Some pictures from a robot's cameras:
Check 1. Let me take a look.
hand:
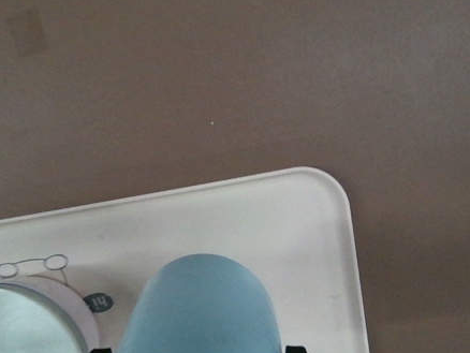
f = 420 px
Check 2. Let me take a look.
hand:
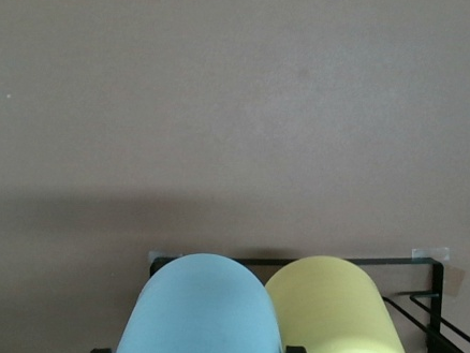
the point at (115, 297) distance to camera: 12.7 inches
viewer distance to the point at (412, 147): 12.9 inches
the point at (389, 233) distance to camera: 13.1 inches
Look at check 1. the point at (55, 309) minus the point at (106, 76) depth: -1.6 inches
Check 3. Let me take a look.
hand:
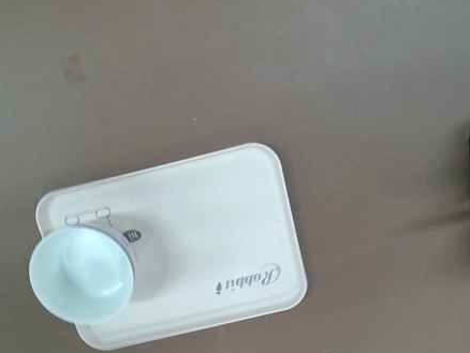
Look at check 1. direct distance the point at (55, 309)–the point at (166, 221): 3.8 inches
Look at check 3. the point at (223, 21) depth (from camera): 18.6 inches
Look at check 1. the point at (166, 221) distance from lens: 12.1 inches
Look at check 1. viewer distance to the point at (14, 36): 11.8 inches
